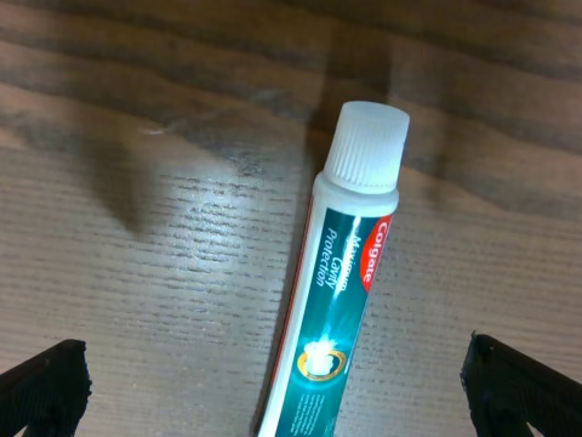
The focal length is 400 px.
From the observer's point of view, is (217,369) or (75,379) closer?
(75,379)

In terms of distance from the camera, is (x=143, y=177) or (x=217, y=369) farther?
(x=217, y=369)

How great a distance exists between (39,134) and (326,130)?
0.262 ft

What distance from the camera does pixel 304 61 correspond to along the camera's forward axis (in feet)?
0.328

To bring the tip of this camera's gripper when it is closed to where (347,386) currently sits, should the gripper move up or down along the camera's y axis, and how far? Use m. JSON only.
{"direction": "down", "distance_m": 0.031}

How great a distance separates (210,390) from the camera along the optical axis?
0.496 feet

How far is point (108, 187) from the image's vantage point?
113 mm

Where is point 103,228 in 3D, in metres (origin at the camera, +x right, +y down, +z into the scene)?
(-0.058, 0.003, 0.119)

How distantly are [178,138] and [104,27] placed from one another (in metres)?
0.032

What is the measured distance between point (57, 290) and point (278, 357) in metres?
0.078

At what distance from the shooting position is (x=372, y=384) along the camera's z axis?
0.499 feet

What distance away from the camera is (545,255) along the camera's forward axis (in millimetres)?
129

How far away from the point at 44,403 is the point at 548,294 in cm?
14.8

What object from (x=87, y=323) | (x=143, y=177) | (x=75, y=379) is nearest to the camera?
(x=75, y=379)

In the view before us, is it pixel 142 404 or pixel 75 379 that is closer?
pixel 75 379

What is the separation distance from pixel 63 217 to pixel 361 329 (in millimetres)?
105

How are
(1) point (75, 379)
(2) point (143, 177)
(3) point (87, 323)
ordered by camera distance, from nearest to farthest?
(1) point (75, 379)
(2) point (143, 177)
(3) point (87, 323)

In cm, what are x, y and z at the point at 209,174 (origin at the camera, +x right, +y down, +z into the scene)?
(-2.4, -1.3, 11.2)

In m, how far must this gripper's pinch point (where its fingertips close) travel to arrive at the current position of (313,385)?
0.041

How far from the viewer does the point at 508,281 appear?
132mm

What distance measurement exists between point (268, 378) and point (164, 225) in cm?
7.3

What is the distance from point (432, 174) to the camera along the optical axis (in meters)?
0.115

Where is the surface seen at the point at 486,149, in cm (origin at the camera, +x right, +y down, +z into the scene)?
(5.4, -1.9, 11.2)

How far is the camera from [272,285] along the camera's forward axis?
0.130 metres

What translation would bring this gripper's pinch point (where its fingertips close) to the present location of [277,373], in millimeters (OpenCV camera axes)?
(2, 19, 40)

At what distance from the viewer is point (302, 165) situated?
0.112m

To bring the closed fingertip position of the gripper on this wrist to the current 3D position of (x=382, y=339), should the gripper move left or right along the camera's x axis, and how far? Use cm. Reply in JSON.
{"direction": "right", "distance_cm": 3.9}
